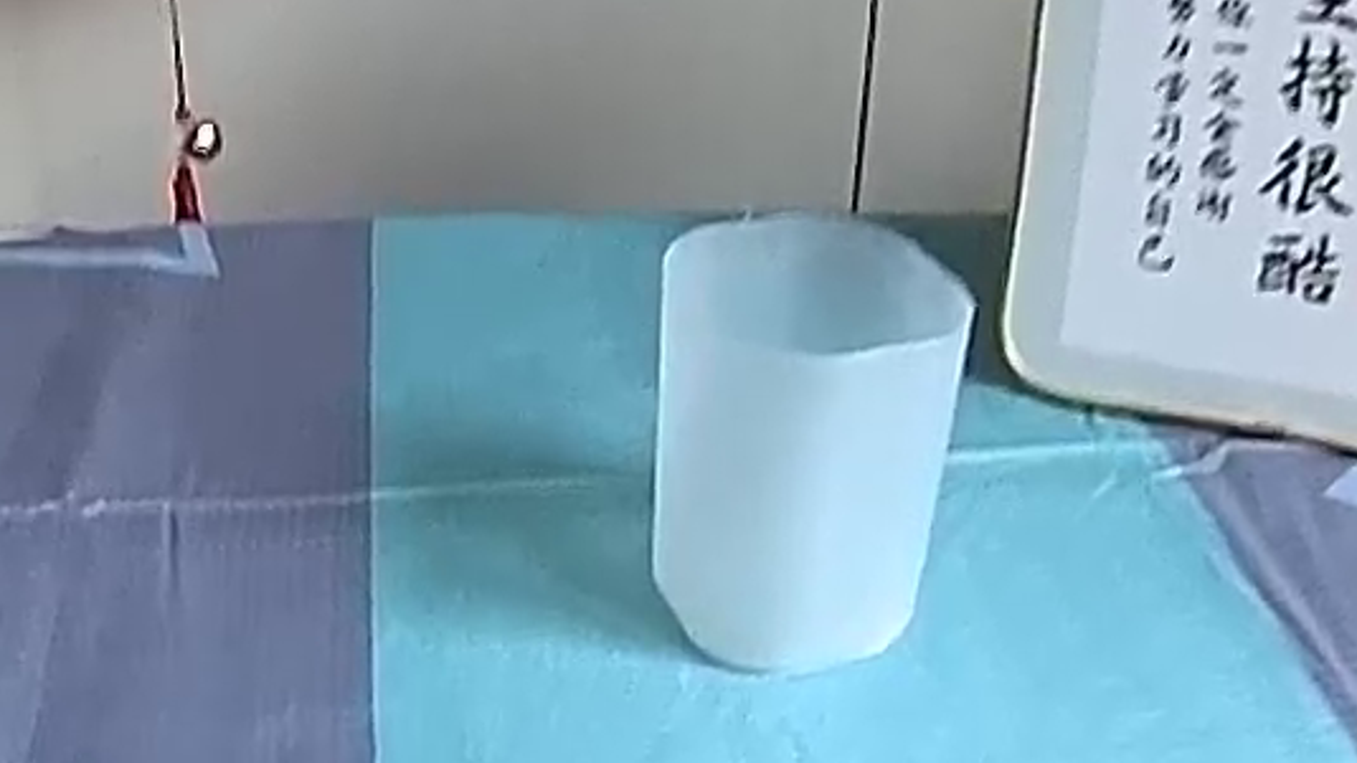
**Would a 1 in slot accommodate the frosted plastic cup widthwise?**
No

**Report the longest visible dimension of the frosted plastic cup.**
4.6 in

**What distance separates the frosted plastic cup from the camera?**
14.7 in

